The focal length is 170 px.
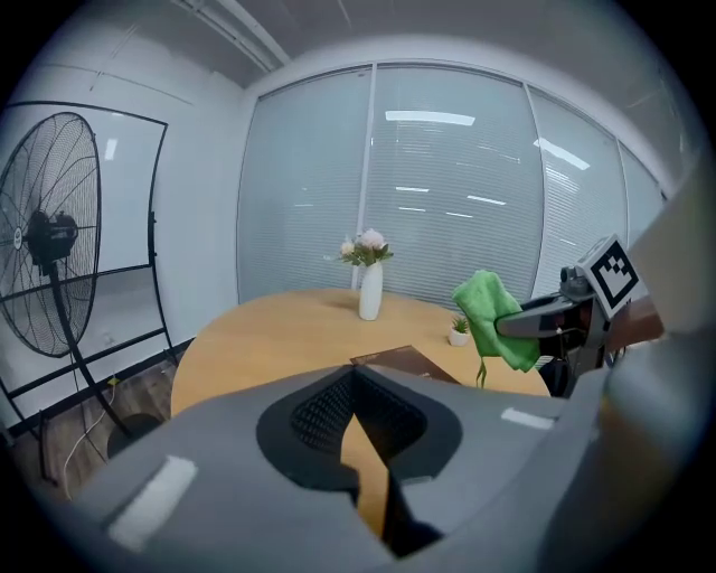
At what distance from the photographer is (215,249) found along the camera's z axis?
114.2cm

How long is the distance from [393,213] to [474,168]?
1.803 ft

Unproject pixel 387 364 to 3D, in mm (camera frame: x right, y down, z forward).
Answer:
(58, 146, 289)

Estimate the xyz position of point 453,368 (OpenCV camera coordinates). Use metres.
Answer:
(0.235, 0.202, 0.348)

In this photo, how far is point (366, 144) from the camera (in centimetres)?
85.0

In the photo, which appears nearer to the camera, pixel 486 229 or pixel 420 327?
pixel 420 327

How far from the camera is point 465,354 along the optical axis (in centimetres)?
40.6

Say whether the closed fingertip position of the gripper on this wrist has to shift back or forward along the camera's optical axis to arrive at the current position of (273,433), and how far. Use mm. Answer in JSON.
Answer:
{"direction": "back", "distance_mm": 69}

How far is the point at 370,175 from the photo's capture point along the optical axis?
884mm

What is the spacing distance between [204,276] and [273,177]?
3.169ft

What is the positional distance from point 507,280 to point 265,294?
165.1cm

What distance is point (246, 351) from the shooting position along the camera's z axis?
326 mm

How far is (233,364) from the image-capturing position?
28.0 cm

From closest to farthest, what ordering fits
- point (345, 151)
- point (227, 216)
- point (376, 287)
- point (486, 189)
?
1. point (376, 287)
2. point (486, 189)
3. point (345, 151)
4. point (227, 216)

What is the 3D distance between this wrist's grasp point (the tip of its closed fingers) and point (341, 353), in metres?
0.297

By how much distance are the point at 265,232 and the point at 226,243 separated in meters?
0.432

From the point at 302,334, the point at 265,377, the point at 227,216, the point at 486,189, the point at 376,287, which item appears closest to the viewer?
the point at 265,377

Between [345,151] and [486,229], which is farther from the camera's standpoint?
[345,151]

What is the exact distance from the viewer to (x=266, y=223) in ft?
3.713

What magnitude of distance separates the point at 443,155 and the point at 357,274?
86.9 centimetres

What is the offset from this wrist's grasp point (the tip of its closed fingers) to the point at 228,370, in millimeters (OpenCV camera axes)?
(-254, 114, 150)

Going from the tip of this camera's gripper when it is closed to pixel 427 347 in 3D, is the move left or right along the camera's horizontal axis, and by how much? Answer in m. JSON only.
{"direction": "right", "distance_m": 0.193}

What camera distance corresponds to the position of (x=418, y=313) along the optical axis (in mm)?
687

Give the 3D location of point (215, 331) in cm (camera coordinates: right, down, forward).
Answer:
(-37.7, 12.7, 36.8)

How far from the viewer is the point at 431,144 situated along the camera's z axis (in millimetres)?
757

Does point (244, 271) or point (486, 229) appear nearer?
point (486, 229)

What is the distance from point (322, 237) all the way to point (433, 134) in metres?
0.924
